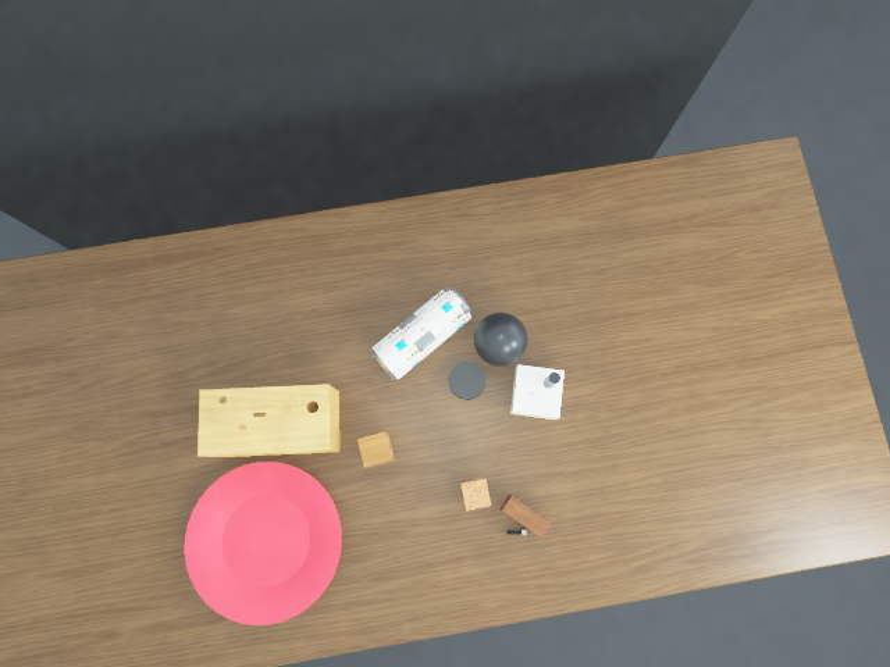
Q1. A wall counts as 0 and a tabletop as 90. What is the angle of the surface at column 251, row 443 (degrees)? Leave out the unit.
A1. 90

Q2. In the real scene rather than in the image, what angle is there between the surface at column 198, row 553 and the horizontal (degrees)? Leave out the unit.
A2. 16

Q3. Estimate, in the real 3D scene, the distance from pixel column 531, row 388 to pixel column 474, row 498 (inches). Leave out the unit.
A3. 7

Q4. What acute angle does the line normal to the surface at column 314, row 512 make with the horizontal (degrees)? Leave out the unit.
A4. 71

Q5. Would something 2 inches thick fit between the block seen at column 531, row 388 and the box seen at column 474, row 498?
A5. Yes.

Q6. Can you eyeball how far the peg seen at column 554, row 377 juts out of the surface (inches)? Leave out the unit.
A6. 2

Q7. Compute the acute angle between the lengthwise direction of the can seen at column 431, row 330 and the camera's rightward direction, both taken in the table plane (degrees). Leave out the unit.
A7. 40

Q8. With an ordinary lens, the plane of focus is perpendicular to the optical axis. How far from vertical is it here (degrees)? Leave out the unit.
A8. 78

